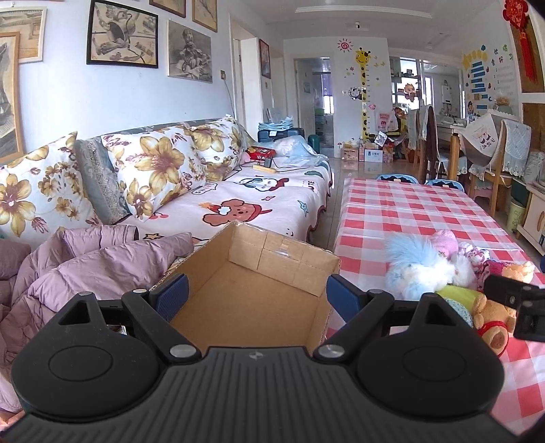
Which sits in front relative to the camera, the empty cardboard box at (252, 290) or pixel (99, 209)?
The empty cardboard box at (252, 290).

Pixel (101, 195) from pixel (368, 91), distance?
417.9 cm.

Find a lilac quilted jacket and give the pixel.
(85, 269)

